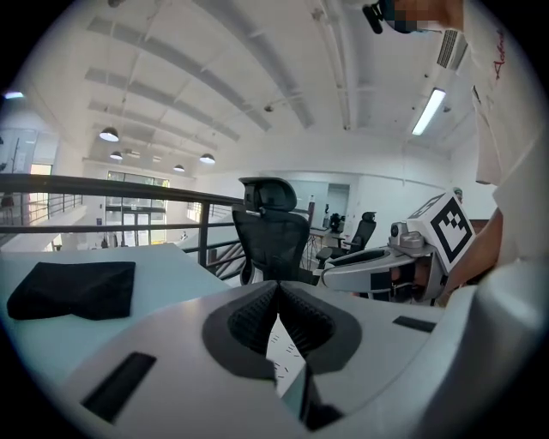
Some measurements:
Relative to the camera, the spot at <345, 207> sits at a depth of 174 in.
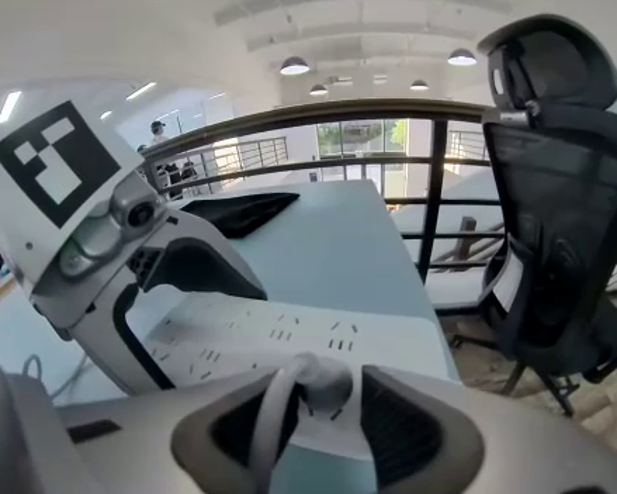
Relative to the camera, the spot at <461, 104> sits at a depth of 24 in.
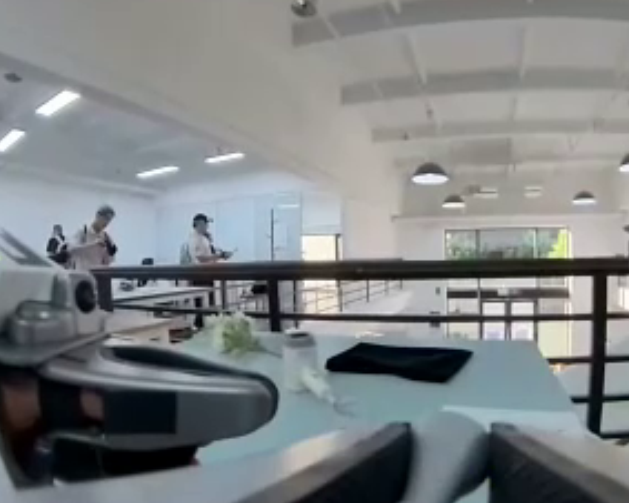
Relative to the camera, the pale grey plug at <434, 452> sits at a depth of 4 in.
